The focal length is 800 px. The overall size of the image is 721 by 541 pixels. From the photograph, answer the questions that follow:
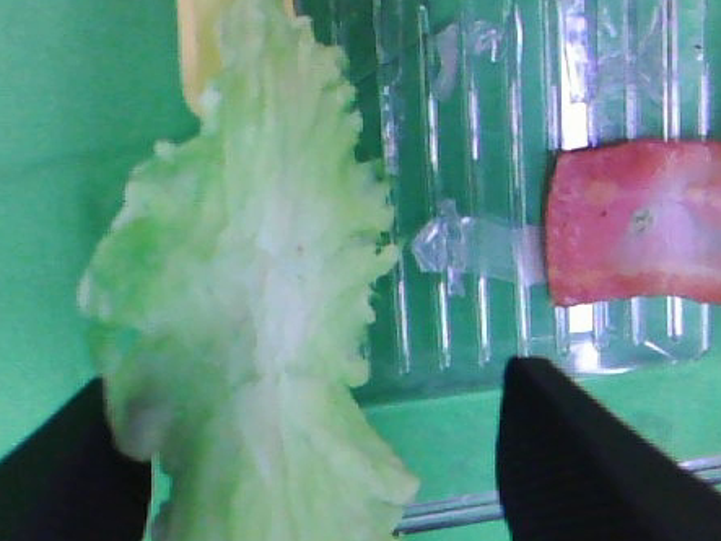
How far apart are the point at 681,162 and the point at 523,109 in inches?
1.68

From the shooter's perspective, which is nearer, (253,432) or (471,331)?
(253,432)

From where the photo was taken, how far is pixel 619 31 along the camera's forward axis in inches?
8.30

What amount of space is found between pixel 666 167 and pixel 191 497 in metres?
0.15

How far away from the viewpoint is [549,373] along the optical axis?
0.375 ft

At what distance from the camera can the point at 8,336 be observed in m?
0.20

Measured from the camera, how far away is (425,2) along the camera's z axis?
0.20 m

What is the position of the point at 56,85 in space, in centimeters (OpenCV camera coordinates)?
(-7.3, -4.4, 18.7)

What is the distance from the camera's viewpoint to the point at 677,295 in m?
0.23

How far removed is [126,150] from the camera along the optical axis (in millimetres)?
193

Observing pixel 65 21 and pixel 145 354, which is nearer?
pixel 145 354

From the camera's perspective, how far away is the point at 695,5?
213 millimetres

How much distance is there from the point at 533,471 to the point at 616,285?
124 millimetres

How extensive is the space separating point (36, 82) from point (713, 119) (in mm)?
176

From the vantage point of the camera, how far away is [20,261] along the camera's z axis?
7.65 inches

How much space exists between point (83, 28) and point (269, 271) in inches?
3.72

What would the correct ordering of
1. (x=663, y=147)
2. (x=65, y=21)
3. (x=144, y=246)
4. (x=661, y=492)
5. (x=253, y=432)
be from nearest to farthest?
(x=661, y=492) < (x=144, y=246) < (x=253, y=432) < (x=65, y=21) < (x=663, y=147)

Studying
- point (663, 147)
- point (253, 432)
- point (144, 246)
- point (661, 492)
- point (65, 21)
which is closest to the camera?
point (661, 492)

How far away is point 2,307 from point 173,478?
103mm

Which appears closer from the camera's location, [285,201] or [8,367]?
[285,201]

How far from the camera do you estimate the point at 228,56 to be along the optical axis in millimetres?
122

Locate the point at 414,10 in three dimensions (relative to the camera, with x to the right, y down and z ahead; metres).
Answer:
(0.014, -0.065, 0.199)

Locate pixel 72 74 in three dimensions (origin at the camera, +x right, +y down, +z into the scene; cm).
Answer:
(-6.9, -4.7, 18.7)
